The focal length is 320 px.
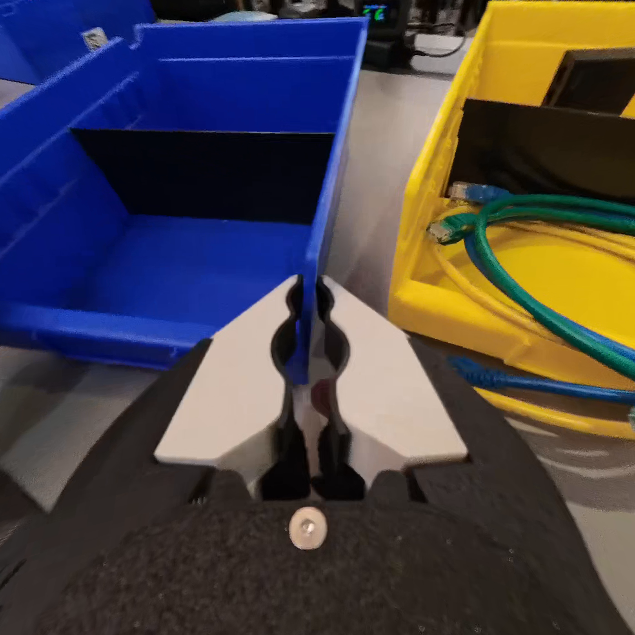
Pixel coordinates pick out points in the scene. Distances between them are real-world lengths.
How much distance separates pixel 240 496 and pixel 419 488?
3.3 cm

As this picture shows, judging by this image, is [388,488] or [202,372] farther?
[202,372]

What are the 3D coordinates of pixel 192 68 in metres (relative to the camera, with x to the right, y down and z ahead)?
(-0.119, -0.238, 0.295)

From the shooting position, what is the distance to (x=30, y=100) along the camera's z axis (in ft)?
0.654

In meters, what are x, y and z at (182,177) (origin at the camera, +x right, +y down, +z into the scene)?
(-0.104, -0.108, 0.240)

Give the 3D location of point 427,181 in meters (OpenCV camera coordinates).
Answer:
(0.051, -0.063, 0.145)

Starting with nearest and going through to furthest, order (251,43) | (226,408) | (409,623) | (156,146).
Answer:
(409,623) → (226,408) → (156,146) → (251,43)

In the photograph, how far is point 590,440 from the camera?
0.533ft

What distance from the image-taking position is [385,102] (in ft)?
1.292

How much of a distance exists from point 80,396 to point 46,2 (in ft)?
2.262

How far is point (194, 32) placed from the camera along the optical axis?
0.908 ft

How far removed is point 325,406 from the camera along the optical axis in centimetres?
17.9

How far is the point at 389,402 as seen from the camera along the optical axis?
76 mm

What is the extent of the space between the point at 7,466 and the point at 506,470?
0.235m

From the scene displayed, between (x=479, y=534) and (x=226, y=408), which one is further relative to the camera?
(x=226, y=408)

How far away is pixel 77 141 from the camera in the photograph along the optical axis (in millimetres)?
229

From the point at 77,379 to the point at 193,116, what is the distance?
0.287 meters

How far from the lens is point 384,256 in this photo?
0.242 meters

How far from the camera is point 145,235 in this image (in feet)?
0.873

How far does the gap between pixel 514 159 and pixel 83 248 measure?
0.327 meters

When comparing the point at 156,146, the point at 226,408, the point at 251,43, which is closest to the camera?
the point at 226,408

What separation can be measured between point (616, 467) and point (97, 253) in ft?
1.178

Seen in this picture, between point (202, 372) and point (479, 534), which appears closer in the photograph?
point (479, 534)
